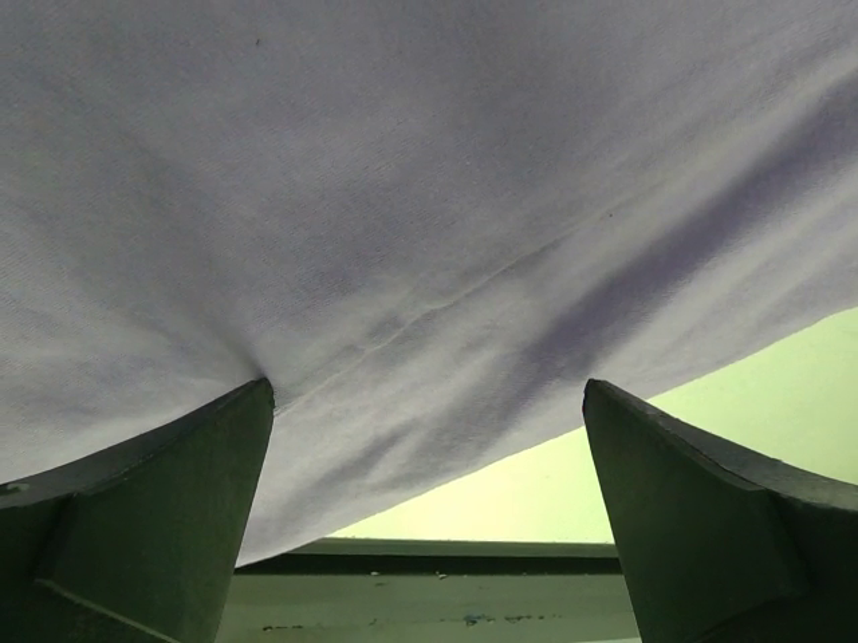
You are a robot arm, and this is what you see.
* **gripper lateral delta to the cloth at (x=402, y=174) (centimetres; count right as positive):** -0.3
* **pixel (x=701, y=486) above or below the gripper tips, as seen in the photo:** below
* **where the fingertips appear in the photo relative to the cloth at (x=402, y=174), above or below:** below
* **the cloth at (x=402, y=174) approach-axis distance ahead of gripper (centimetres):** 1.6
